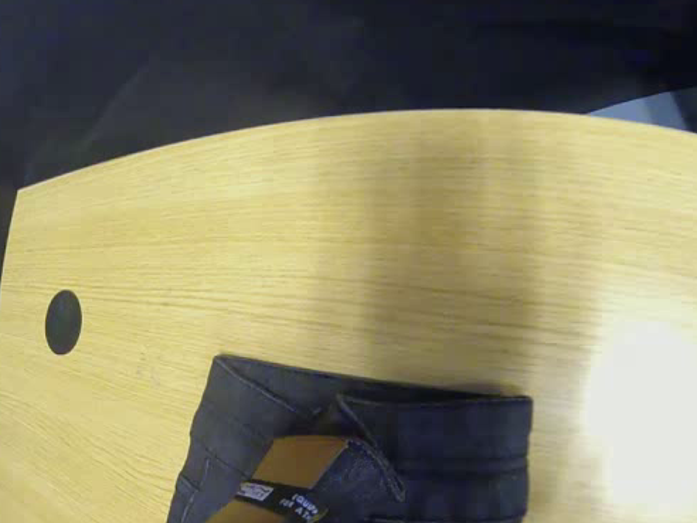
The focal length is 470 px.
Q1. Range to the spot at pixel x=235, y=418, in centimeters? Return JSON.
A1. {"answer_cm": 21.6}

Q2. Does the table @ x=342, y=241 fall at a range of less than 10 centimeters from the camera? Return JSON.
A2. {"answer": false}

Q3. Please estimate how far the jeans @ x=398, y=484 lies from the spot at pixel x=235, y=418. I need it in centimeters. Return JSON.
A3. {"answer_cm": 9.7}

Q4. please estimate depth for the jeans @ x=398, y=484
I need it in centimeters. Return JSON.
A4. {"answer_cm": 16.5}

